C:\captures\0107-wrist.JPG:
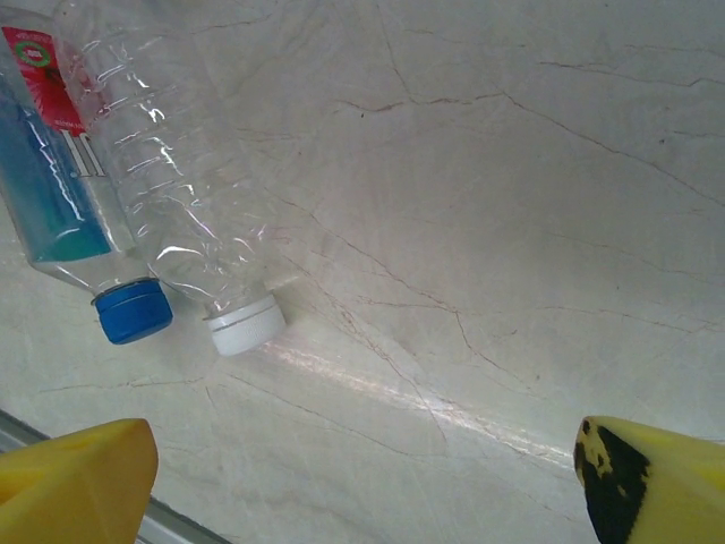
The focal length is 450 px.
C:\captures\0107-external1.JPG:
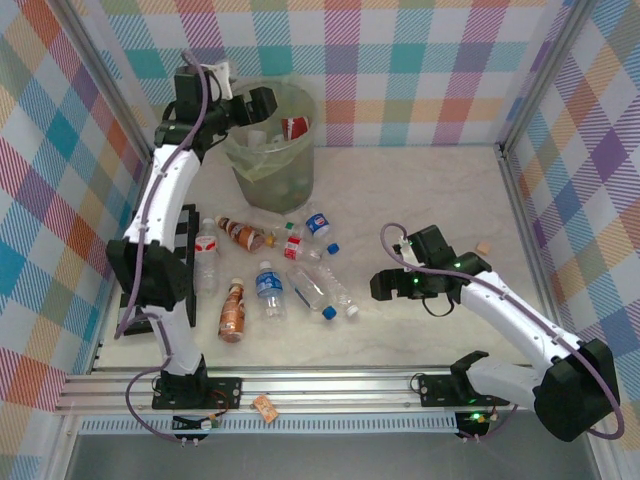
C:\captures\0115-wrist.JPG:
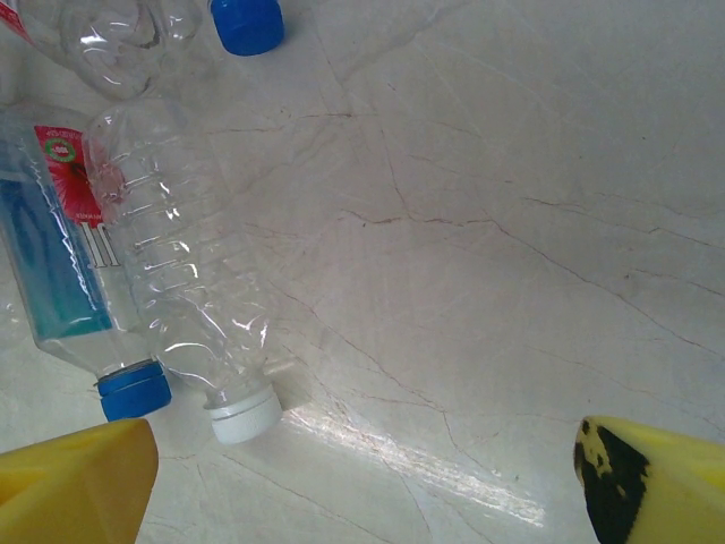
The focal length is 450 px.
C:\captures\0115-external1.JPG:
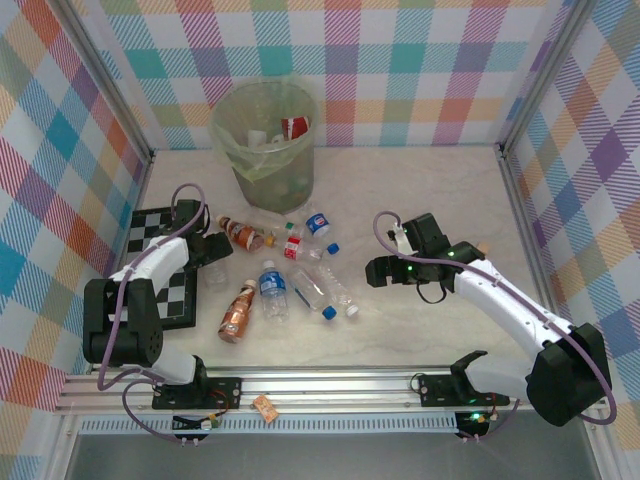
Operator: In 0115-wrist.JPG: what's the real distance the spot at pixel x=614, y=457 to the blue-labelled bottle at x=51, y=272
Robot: Looks like 227 mm.
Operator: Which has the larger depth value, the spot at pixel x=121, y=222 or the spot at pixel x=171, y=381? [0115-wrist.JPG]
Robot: The spot at pixel x=171, y=381 is the farther one.
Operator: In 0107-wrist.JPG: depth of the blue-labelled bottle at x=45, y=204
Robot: Roughly 193 mm from the viewpoint.
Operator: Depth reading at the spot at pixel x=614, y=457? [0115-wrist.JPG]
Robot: It's roughly 80 mm from the lens.
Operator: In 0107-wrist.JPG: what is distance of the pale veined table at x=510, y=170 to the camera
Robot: Depth: 169 mm.
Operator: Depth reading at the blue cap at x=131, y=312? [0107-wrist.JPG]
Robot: Close to 201 mm.
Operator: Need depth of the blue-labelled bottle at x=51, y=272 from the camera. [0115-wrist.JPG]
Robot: It's roughly 203 mm from the lens.
